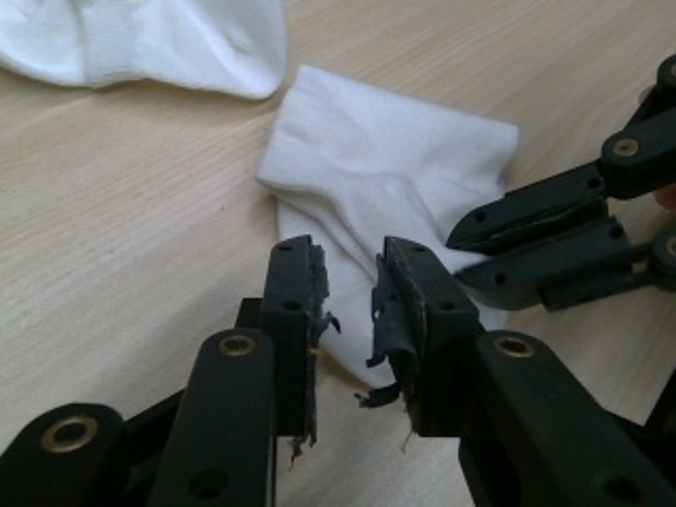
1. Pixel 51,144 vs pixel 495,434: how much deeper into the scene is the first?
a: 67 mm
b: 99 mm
a
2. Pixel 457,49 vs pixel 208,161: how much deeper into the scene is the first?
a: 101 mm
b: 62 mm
b
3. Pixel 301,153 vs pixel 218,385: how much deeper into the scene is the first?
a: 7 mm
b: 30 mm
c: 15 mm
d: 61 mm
d
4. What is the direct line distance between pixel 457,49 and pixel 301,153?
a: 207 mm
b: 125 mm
b
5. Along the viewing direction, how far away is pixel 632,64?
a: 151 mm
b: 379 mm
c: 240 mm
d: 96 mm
c
